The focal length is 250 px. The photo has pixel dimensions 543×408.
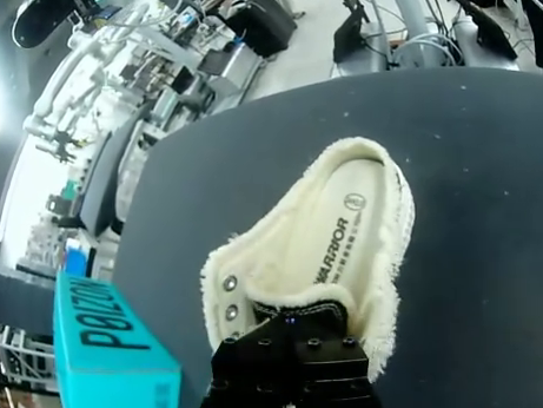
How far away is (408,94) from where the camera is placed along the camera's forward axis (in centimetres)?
19.9

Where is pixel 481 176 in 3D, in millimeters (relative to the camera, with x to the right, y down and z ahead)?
(154, -25, 136)

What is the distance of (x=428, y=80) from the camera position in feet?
0.621

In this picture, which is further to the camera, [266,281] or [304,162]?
[304,162]

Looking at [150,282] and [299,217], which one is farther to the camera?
[150,282]

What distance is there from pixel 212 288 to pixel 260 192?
16.5 cm

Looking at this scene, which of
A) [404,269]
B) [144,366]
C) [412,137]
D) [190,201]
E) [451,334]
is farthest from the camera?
[190,201]

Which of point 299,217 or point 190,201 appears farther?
point 190,201

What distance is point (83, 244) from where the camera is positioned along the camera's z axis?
116.1cm

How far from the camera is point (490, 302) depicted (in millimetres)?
105

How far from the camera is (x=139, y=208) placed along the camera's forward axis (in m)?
0.519

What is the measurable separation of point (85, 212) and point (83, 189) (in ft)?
3.880

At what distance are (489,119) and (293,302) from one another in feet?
0.694

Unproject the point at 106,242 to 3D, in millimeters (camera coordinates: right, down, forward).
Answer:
(-857, 173, 1073)

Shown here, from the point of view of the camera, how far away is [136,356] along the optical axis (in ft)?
0.783

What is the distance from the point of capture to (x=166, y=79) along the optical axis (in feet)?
10.017

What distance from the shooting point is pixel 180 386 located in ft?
0.815

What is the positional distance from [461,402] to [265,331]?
14.8 centimetres

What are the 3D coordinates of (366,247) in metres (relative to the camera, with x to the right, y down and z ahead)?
(0.057, 0.025, 0.139)

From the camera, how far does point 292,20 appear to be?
1.891 meters

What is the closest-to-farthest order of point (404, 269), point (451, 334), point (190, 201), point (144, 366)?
point (451, 334)
point (404, 269)
point (144, 366)
point (190, 201)

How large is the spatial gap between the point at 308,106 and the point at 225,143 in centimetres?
14.0

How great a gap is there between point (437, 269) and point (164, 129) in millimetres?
3176
